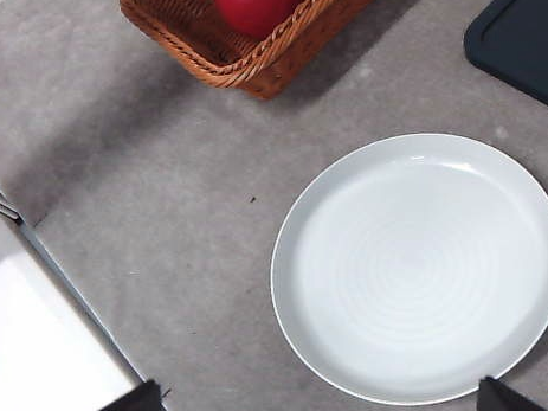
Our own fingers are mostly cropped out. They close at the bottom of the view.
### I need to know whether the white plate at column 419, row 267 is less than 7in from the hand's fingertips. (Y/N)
N

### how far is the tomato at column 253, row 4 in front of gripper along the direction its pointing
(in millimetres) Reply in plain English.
Counting only the direction the gripper points, the tomato at column 253, row 4 is ahead of the jaw tips by 360mm.

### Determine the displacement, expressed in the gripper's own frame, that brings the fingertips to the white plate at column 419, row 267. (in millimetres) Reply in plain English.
Using the gripper's own axes, the move from the fingertips to the white plate at column 419, row 267 is 65mm right, 54mm down and 222mm forward.

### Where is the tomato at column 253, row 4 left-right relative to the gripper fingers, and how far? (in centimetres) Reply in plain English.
The TCP must translate sideways to align with the tomato at column 253, row 4, by 5.1cm left.

